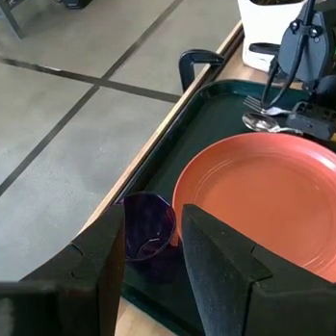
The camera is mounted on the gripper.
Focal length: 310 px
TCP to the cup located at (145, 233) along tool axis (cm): 28.8
